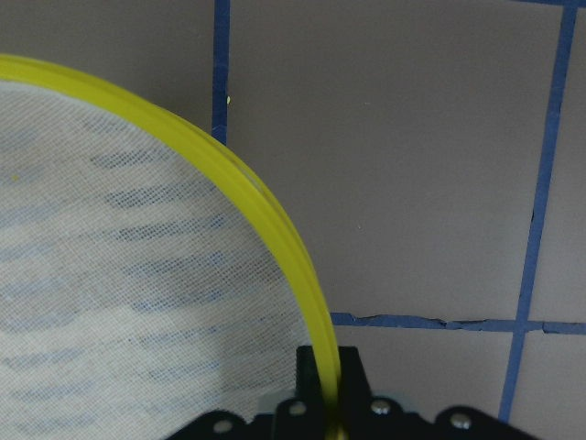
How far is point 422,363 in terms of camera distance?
0.33 meters

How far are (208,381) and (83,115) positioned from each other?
105 millimetres

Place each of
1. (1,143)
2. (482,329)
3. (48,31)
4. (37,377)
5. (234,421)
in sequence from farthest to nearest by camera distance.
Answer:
(482,329), (48,31), (37,377), (1,143), (234,421)

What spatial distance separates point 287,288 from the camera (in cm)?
15.2

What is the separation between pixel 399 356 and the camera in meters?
0.33

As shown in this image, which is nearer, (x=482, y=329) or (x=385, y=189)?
(x=385, y=189)

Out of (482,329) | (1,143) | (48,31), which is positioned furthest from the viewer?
(482,329)

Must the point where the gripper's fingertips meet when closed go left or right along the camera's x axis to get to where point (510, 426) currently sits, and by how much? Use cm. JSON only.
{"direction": "right", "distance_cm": 4.1}

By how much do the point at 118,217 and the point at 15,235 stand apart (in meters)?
0.04

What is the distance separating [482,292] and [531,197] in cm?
7.9

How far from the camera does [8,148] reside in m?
0.14

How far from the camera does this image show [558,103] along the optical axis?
29.8cm

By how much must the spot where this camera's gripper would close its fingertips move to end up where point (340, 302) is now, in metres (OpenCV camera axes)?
(0.022, 0.005, 0.160)

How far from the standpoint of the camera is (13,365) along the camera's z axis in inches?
6.27

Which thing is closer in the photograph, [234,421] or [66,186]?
[234,421]

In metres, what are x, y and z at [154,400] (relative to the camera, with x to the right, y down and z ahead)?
(-0.054, 0.069, 0.163)

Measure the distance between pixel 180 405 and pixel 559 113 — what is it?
306mm

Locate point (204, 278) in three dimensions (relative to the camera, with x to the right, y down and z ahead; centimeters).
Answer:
(-3.3, 2.1, 15.5)

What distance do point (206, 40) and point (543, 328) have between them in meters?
0.33

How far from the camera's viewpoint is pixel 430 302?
0.32 metres

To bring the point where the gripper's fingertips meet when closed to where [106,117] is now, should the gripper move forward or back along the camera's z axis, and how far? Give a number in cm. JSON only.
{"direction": "back", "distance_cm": 2.3}

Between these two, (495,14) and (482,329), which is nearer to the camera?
(495,14)

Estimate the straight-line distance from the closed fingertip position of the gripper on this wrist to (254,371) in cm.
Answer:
2.7

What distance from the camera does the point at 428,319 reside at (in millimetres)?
327

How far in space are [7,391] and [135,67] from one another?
0.672 ft

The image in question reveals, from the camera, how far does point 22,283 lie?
6.04 inches

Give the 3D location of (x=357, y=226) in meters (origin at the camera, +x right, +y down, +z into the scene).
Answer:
(0.045, 0.005, 0.309)
